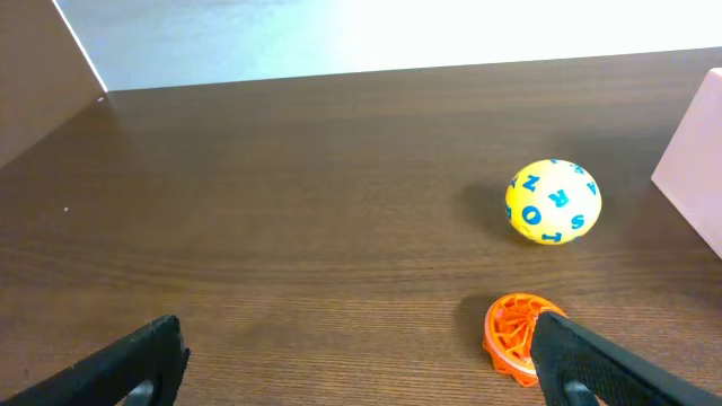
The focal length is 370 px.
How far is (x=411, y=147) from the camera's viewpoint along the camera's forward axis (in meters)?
0.42

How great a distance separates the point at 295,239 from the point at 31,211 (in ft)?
1.06

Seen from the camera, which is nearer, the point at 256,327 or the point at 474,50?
the point at 256,327

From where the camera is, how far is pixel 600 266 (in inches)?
10.69

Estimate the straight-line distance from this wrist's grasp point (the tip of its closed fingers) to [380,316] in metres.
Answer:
0.17

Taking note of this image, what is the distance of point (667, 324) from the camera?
0.768 feet

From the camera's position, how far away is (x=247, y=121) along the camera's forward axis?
0.51 metres

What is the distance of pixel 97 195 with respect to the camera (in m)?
0.42

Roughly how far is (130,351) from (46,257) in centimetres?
37.4

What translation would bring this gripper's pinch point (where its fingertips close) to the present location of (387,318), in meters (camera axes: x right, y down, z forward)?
(0.018, 0.047, 0.164)

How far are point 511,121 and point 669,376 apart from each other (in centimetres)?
41.4

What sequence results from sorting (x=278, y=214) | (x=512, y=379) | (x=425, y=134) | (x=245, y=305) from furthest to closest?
(x=425, y=134) → (x=278, y=214) → (x=245, y=305) → (x=512, y=379)

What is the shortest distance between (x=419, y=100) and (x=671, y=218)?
310 mm

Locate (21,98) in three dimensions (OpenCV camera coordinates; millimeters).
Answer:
(-491, -152, 522)

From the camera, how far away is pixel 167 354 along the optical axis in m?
0.09

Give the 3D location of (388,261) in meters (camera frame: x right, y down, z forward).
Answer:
(0.021, 0.046, 0.298)

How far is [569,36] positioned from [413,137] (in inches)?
12.25

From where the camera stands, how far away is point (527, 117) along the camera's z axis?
0.44 meters

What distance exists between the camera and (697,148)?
286mm

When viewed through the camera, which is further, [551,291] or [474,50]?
[474,50]

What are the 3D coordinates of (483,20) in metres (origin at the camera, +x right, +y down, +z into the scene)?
(0.175, -0.267, 0.530)

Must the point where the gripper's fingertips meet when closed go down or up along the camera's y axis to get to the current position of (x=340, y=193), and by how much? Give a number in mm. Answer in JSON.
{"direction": "up", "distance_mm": 45}

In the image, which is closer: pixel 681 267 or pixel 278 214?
pixel 681 267

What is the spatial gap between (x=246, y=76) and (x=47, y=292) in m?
0.43

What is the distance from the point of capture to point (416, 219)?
0.33 meters

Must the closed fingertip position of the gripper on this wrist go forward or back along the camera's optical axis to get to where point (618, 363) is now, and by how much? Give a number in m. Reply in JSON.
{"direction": "back", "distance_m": 0.030}

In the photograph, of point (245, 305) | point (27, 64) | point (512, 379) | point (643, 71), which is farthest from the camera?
point (27, 64)
